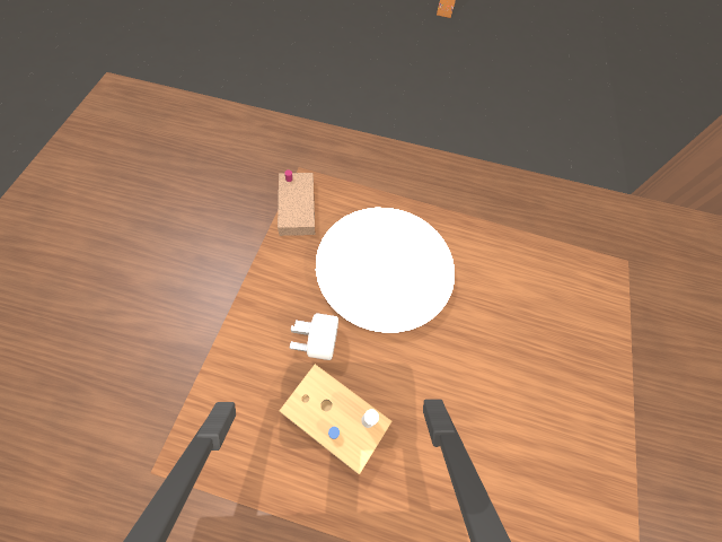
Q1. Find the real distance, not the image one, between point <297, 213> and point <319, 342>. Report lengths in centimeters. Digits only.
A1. 16

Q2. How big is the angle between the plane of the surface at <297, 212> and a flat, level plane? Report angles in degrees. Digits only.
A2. 0

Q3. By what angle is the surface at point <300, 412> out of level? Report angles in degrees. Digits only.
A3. 0

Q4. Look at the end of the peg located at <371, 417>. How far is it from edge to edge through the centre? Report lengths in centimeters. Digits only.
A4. 1

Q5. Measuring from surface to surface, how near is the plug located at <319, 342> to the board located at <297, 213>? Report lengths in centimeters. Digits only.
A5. 10

